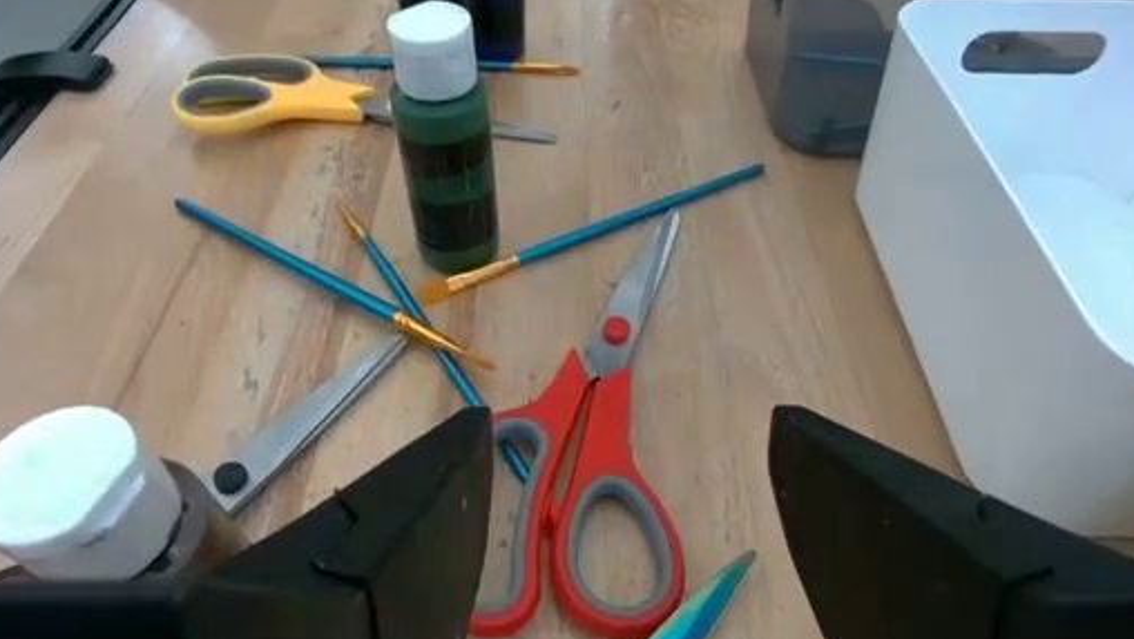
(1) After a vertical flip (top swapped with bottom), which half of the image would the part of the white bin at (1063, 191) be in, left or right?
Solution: right
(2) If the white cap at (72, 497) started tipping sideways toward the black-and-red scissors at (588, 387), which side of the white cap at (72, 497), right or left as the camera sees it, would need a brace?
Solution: right
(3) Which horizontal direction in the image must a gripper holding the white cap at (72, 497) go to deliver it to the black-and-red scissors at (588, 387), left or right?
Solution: right
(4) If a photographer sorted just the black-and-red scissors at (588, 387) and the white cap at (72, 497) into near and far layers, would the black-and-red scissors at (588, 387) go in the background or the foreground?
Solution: the background
